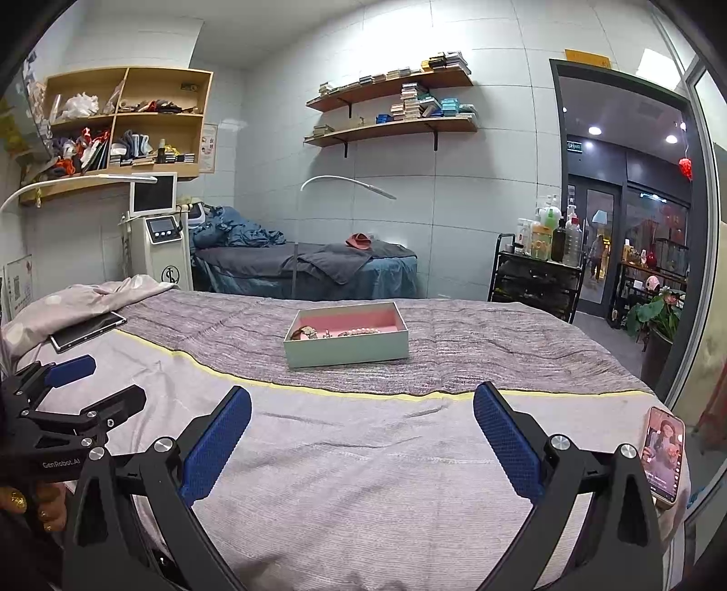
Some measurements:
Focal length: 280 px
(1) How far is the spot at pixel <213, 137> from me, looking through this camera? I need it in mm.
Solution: 2328 millimetres.
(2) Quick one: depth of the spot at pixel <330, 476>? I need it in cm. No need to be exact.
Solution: 22 centimetres.
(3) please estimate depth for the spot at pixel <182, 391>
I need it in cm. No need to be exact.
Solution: 33 centimetres.
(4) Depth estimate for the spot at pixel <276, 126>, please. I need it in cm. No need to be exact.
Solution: 214 centimetres.
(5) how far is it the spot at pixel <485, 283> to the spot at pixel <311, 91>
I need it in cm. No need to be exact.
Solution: 205 centimetres.
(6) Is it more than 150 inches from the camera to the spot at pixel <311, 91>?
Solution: No.
